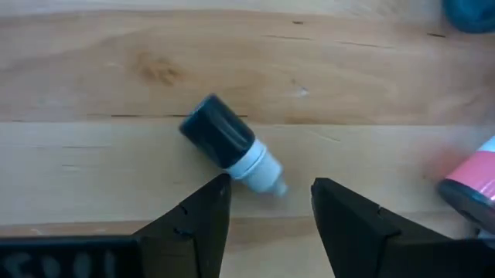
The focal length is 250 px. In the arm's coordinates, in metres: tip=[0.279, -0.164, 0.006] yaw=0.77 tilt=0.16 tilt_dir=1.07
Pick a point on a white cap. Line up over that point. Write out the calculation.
White cap: pixel (258, 170)
Where the gripper would land: (272, 184)
Gap right in the picture ≈ -0.008 m
Gap up in the picture ≈ 0.010 m
Picture right, in the arm's axes = (cos(yaw), sin(yaw)) = (cos(0.77), sin(0.77)) = (0.718, 0.696)
Picture up, in the arm's axes = (-sin(yaw), cos(yaw)) = (-0.696, 0.718)
Move = gap right * picture right + gap up * picture up = -0.008 * (0.718, 0.696) + 0.010 * (-0.696, 0.718) = (-0.013, 0.002) m
Goal = tip + move = (0.279, -0.164) + (-0.013, 0.002) = (0.266, -0.162) m
Length of the move = sqrt((-0.013)^2 + 0.002^2) = 0.013 m
Lined up already (within 0.02 m)? 0.013 < 0.02, so yes
